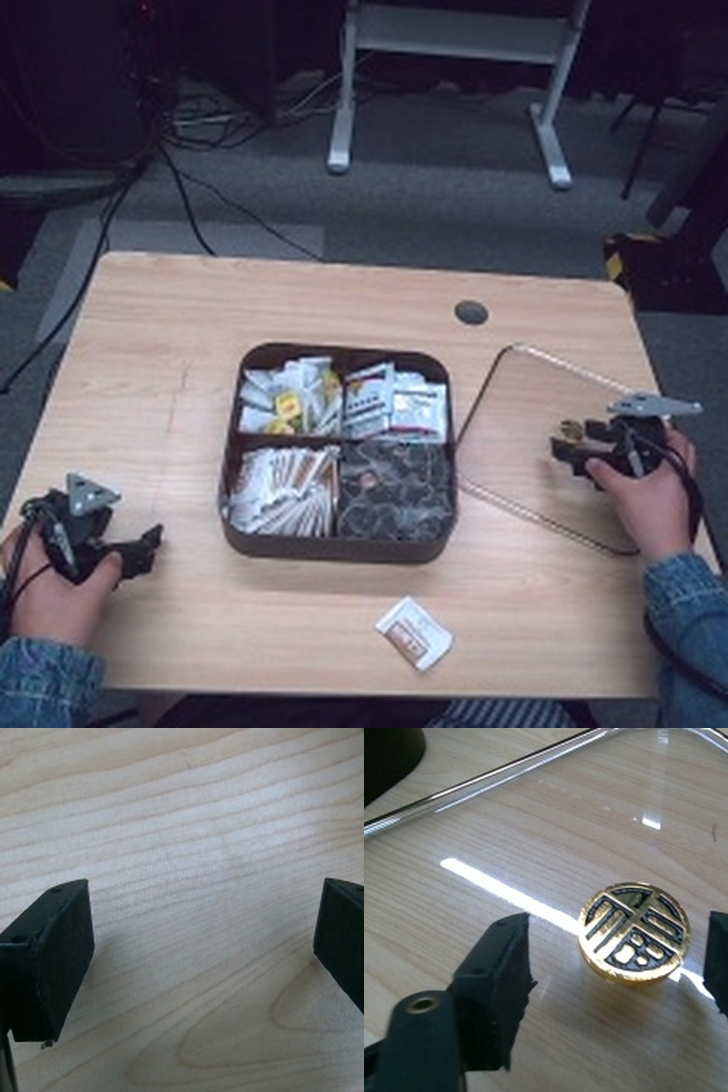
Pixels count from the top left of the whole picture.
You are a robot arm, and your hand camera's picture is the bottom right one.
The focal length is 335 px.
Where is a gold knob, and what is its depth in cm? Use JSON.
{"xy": [633, 933], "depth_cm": 10.0}
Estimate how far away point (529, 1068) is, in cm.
10.5
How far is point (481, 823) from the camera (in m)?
0.163
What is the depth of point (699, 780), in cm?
17.6
